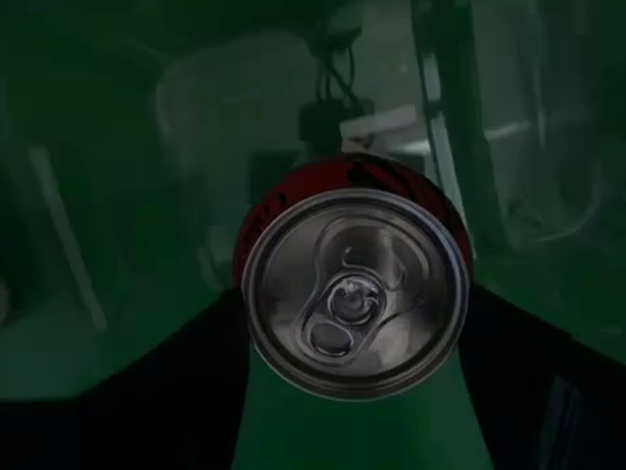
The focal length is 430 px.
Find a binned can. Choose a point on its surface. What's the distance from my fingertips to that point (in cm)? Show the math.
Where the fingertips would meet: at (346, 309), depth ≈ 11.0 cm
Binned can: at (352, 259), depth ≈ 10.5 cm
Ahead = object depth − fingertip depth = 10.5 − 11.0 = -0.5 cm
Right of the fingertips ≈ 0.1 cm
Down from the fingertips ≈ -1.3 cm
Distance = √(ahead² + right² + down²) = √((-0.5)² + 0.1² + (-1.3)²) = 1.4 cm
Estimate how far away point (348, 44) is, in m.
0.22
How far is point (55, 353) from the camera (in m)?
0.28
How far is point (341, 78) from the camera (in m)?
0.23
